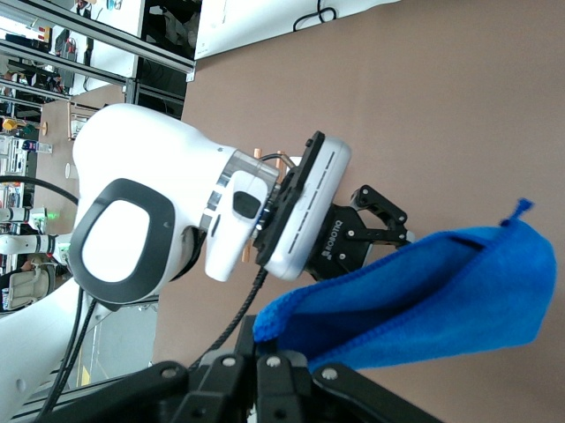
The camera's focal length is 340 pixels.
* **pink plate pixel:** Not in this picture.
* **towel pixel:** (424, 295)
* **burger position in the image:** Can't see any burger.
